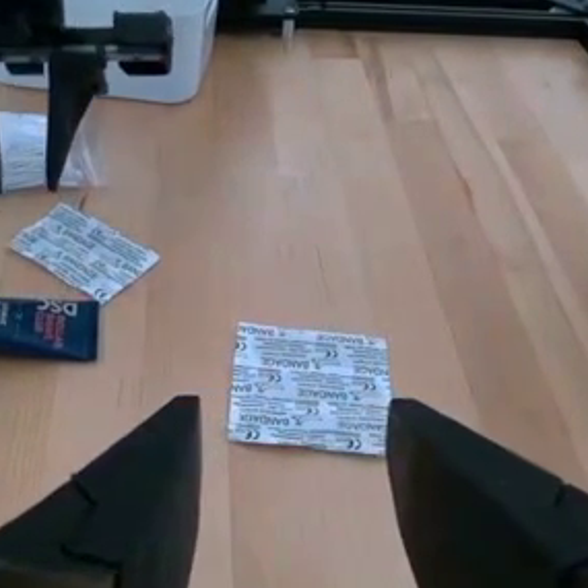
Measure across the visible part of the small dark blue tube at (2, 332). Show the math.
Real size: about 3.1 cm
Opposite edges: (1, 353), (4, 300)
Size in pixels = sqrt((4 - 1)^2 + (353 - 300)^2) = 53 px
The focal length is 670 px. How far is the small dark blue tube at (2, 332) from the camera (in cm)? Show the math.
Depth = focal length * real size / size in pixels = 670 * 3.1 / 53 = 39.2 cm
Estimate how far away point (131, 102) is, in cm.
57.1
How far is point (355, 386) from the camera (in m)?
0.38
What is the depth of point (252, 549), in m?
0.32
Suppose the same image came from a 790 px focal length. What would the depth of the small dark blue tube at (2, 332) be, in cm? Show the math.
Depth = focal length * real size / size in pixels = 790 * 3.1 / 53 = 46.2 cm
